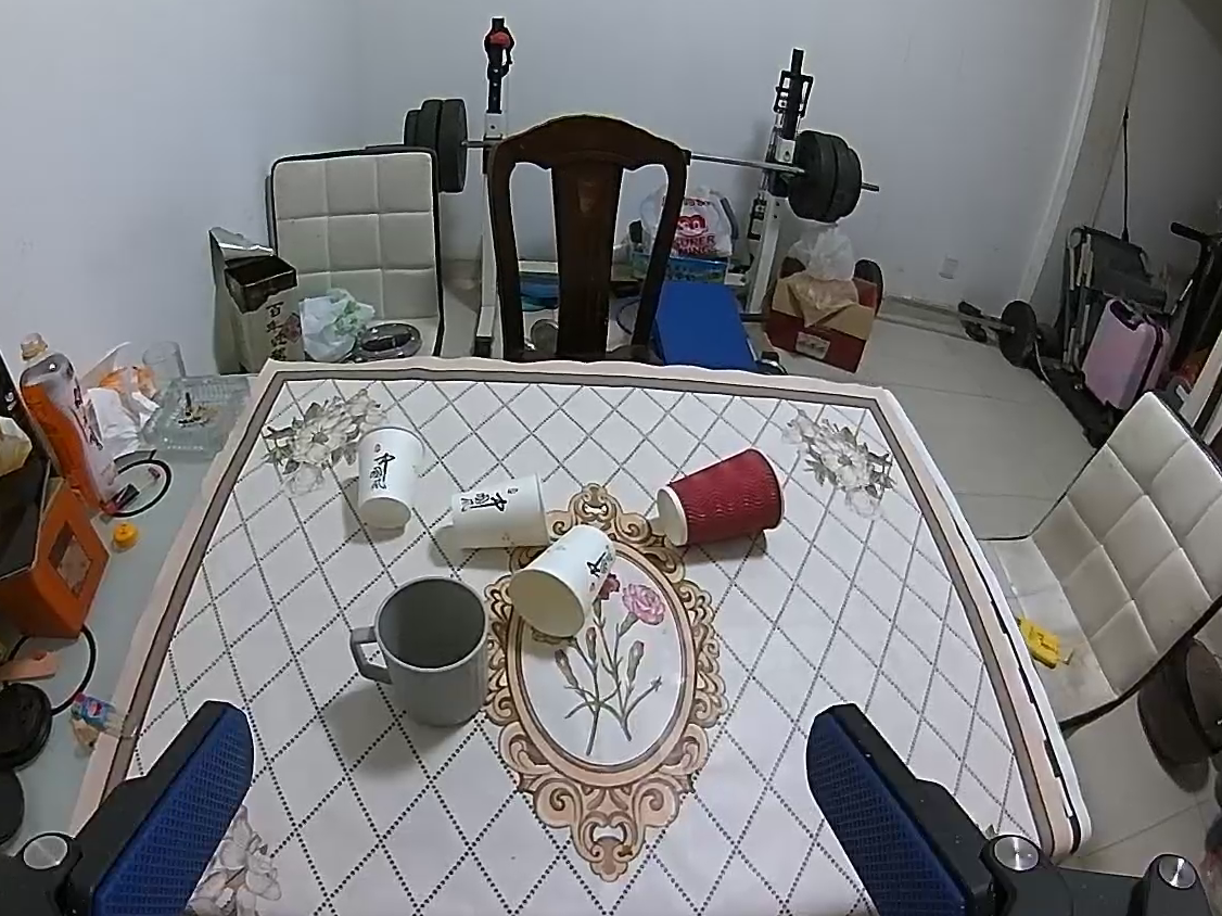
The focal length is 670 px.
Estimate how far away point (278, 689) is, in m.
0.545
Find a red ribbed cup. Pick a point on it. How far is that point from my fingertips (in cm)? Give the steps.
Where the fingertips would meet: at (532, 702), depth ≈ 12.9 cm
Red ribbed cup: at (724, 499), depth ≈ 63.2 cm
Forward = object depth − fingertip depth = 63.2 − 12.9 = 50.3 cm
Right of the fingertips ≈ 19.0 cm
Down from the fingertips ≈ -5.4 cm
Total distance = √(forward² + right² + down²) = √(50.3² + 19.0² + (-5.4)²) = 54.0 cm
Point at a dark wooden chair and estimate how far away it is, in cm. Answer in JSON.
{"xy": [588, 237], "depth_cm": 133.7}
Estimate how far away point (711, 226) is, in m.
2.061
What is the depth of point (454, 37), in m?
1.860
